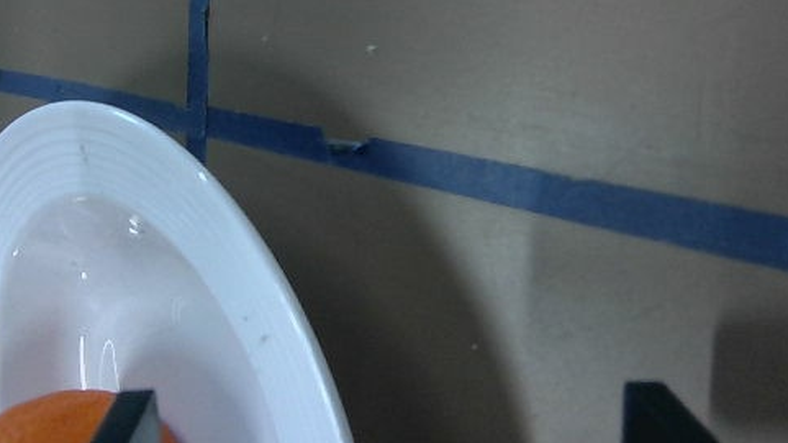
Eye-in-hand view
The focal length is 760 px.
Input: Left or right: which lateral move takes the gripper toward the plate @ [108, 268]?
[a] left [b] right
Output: [a] left
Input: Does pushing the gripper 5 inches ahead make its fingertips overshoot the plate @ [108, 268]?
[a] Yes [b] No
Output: [a] Yes
